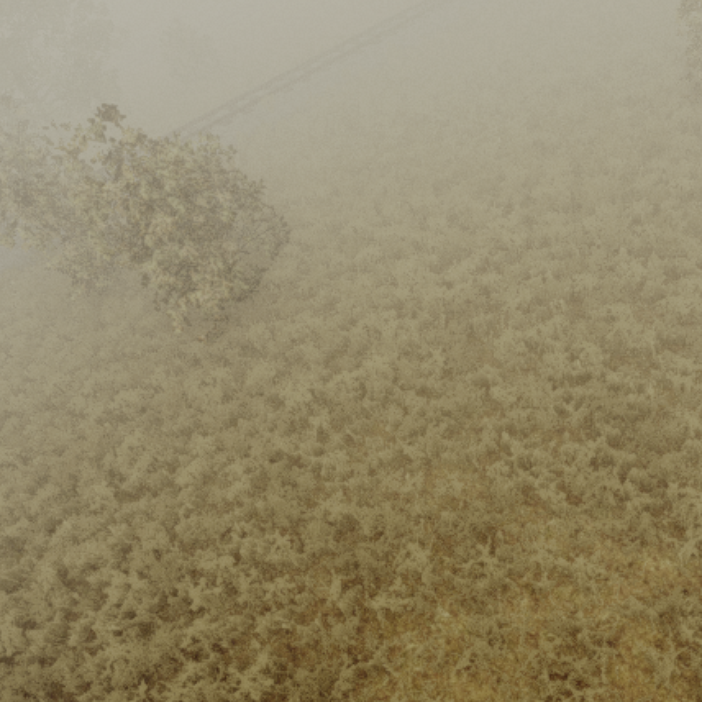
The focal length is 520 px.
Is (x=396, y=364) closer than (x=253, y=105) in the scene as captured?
Yes

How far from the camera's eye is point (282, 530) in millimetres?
8253

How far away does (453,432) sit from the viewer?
8.58 m

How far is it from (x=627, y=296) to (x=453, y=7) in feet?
74.3

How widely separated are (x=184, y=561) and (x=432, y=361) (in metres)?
5.13

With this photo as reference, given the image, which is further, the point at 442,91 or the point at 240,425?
the point at 442,91

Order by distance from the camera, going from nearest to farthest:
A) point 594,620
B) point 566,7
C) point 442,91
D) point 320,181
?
1. point 594,620
2. point 320,181
3. point 442,91
4. point 566,7

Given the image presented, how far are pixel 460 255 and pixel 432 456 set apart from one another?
542cm

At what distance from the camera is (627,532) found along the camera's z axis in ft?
21.4

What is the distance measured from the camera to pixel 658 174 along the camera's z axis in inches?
453

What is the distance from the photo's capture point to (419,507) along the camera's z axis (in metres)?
7.12

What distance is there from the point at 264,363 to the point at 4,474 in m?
5.45

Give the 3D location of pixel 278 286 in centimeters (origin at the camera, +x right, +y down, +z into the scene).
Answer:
(-179, -160, 1358)

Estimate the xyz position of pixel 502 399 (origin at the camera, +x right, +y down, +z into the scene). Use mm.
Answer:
(2418, 781, 8100)

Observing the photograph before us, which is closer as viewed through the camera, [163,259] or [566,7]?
[163,259]

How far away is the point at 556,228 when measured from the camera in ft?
35.2

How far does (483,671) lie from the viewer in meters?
5.92

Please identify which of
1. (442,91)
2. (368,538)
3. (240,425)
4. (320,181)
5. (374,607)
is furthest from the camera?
(442,91)

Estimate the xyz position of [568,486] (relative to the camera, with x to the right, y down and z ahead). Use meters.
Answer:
(3.14, 1.96, 7.23)

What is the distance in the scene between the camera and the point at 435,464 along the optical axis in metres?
8.17

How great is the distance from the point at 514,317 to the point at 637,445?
3458mm

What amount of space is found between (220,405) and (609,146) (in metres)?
10.9

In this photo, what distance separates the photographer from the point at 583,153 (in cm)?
1288
